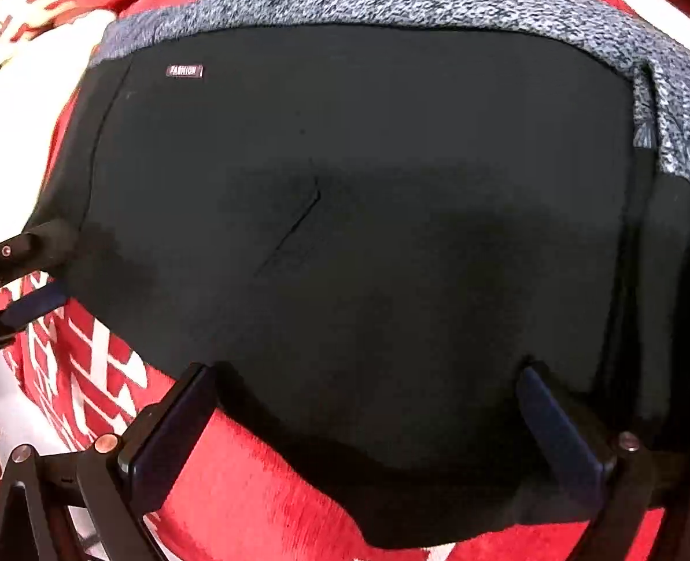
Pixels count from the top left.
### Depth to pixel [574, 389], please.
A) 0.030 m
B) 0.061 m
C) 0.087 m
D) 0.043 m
C) 0.087 m

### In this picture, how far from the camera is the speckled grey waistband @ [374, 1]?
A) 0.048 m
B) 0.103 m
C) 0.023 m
B) 0.103 m

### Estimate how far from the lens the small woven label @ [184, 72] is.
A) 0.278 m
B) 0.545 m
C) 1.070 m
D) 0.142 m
D) 0.142 m

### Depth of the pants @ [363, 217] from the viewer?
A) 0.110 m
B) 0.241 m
A) 0.110 m

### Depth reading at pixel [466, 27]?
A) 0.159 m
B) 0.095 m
B) 0.095 m

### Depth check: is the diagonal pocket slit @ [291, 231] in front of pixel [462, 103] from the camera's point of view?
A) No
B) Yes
A) No

